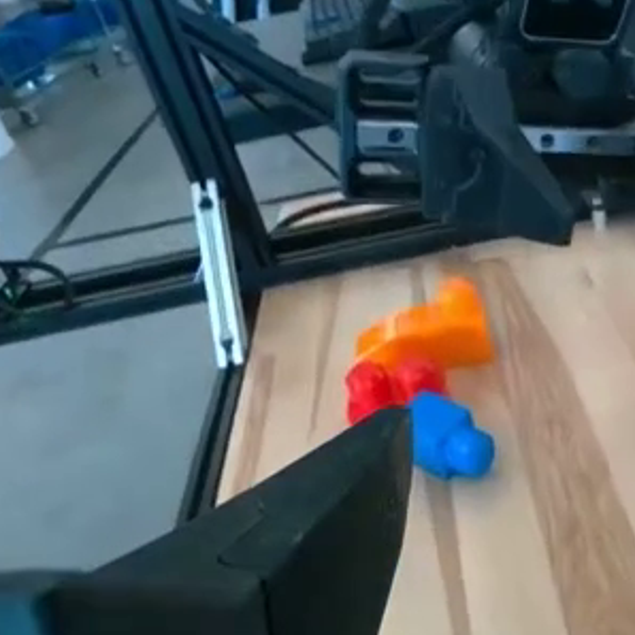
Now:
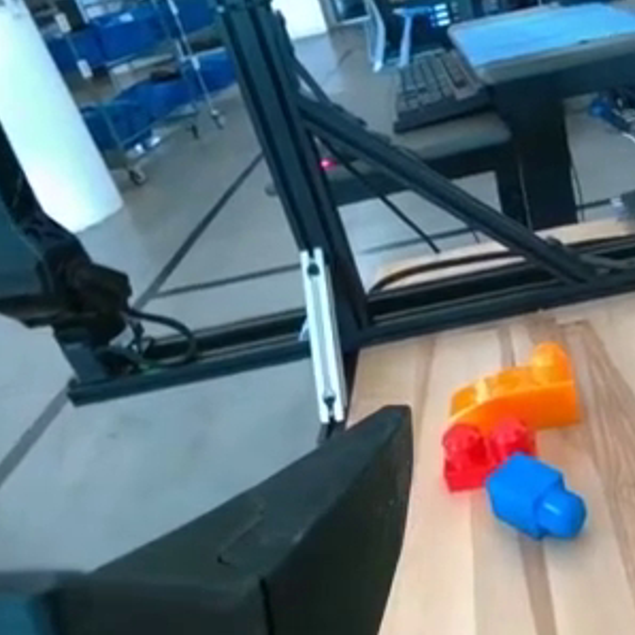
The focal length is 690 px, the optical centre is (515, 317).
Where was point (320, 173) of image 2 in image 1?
[209, 96]
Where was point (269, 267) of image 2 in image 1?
[180, 215]
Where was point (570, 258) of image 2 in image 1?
hidden
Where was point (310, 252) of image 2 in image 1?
[201, 184]
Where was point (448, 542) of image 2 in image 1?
hidden
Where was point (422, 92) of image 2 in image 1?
[333, 21]
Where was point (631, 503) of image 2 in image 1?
[543, 440]
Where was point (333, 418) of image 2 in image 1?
[231, 362]
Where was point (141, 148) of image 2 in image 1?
[33, 85]
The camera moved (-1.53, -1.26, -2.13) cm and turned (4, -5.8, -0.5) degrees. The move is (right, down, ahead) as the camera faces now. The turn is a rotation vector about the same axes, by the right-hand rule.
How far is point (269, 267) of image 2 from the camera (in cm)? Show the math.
Same point in image 1: (180, 215)
Lens distortion: small
Without the rotation = (180, 215) rotated by (-4, 5.8, 0.5) degrees = (265, 265)
Disparity in x = 265 - 269 = -4 px, too small to triangulate
Estimated depth ≈ 307.6 cm
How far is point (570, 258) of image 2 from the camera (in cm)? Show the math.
Same point in image 1: hidden, so can't triangulate
Estimated depth ≈ 64.5 cm
